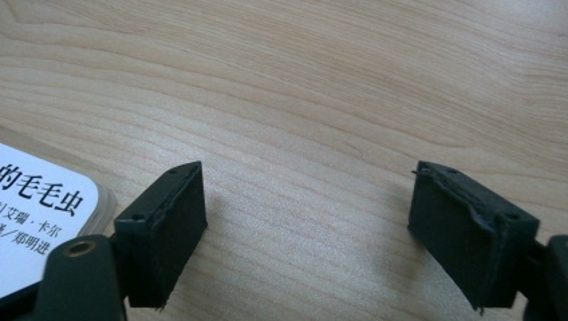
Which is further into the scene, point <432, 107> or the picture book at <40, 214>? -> point <432, 107>
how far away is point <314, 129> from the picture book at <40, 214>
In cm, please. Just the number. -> 9.9
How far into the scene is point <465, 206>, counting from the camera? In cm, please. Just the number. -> 6.6
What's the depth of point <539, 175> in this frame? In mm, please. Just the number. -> 109
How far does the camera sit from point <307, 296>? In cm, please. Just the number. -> 9.3
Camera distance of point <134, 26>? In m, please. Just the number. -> 0.145
